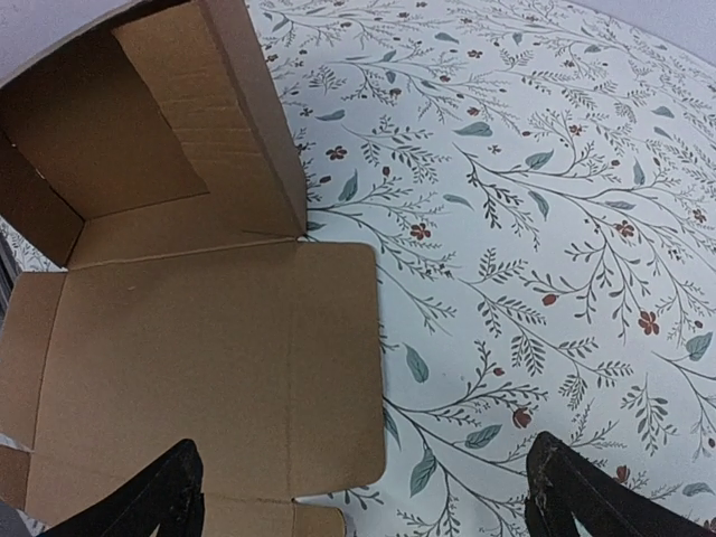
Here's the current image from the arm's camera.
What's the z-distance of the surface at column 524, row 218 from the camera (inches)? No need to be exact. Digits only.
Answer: 10
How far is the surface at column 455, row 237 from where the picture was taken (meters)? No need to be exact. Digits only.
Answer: 0.26
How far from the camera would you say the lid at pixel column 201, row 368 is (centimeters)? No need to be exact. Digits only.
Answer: 24
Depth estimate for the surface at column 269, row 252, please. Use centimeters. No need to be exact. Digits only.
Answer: 28
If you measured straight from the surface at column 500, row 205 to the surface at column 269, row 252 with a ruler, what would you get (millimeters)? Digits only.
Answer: 176
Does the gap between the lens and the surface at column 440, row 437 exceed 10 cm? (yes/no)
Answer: Yes
